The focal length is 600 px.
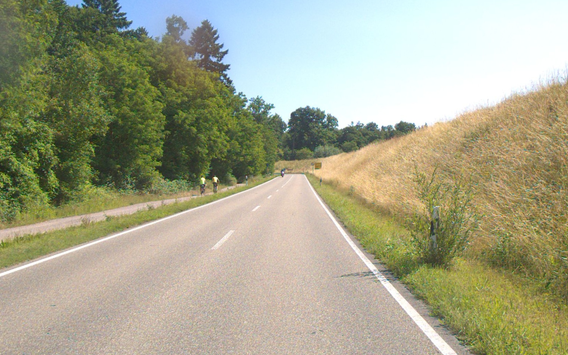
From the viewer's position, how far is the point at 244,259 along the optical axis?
417 inches

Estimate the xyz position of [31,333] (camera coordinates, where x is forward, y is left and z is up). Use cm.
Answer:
(573, 240, -141)

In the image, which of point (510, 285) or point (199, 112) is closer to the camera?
point (510, 285)

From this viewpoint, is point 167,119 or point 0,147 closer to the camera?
point 0,147

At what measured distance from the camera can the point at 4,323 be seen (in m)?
6.21

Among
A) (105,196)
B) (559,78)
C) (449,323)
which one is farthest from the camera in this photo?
(105,196)

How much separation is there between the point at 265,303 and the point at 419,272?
2482 millimetres

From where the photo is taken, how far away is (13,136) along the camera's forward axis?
23.3 meters

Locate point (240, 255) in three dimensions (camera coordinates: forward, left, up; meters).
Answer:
(11.25, 0.81, -1.40)

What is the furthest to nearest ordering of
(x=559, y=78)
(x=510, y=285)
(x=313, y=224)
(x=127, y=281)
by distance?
1. (x=559, y=78)
2. (x=313, y=224)
3. (x=127, y=281)
4. (x=510, y=285)

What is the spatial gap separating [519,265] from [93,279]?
6505mm

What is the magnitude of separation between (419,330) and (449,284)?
1399mm

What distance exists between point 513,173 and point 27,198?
59.4 ft

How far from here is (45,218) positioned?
80.3ft

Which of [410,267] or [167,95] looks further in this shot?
[167,95]

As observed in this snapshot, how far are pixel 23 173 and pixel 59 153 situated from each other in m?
6.01

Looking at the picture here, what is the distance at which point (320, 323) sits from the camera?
6259mm

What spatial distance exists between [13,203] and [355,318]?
2006 cm

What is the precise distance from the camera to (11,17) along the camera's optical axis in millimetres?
17231

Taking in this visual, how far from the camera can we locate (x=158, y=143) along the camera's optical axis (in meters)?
45.9

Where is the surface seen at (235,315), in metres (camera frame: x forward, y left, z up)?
(6.49, 0.53, -1.43)

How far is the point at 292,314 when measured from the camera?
21.7 feet

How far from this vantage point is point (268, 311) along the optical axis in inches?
261
